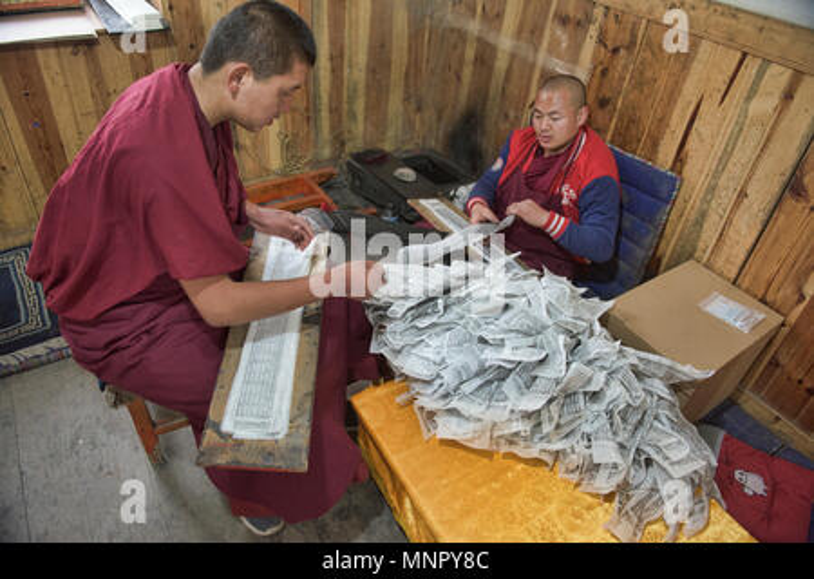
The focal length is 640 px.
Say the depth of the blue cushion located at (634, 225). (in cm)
approximately 193.3 centimeters
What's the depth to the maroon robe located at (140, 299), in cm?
approximately 140.1 centimeters
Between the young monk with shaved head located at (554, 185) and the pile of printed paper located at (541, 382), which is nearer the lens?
the pile of printed paper
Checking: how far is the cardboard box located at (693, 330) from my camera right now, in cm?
approximately 168.5 centimeters
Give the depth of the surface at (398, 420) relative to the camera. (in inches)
approximately 54.9 inches
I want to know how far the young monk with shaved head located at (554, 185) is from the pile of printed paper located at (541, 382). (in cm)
approximately 76.4 centimeters
